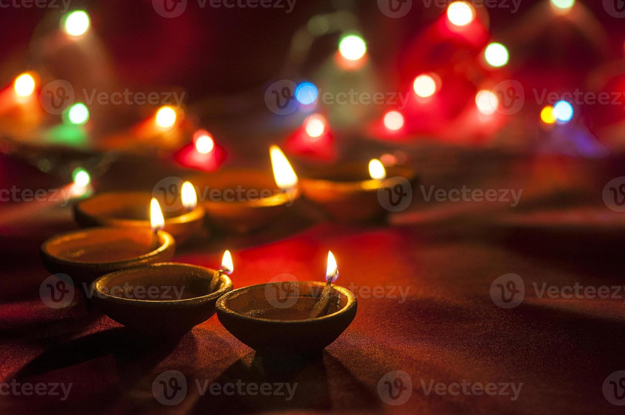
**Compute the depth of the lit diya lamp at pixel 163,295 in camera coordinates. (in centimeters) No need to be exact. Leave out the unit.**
49

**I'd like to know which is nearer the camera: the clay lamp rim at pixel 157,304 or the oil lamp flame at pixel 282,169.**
clay lamp rim

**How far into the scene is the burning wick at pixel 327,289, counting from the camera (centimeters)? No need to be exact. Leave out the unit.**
46

